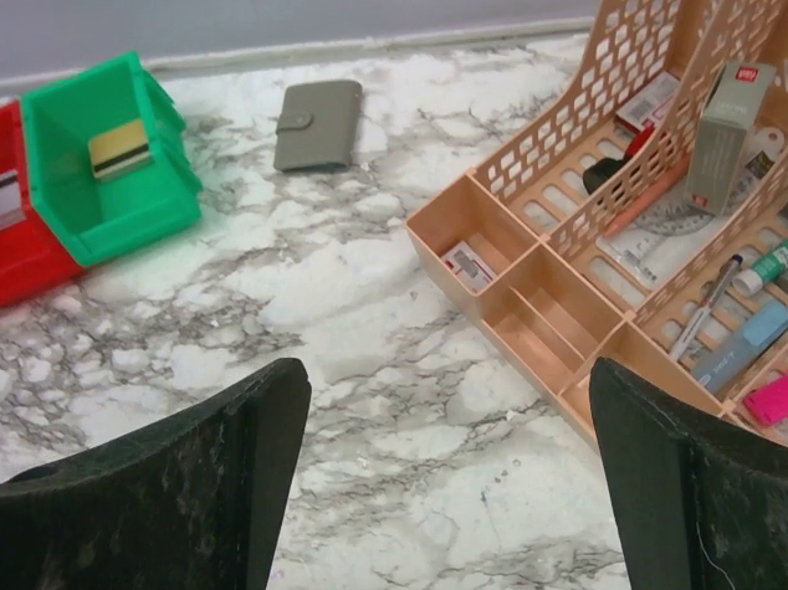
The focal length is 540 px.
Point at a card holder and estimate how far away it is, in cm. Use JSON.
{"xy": [317, 121], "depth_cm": 54.0}
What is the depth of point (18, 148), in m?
0.49
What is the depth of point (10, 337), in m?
0.51
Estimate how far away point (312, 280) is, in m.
0.49
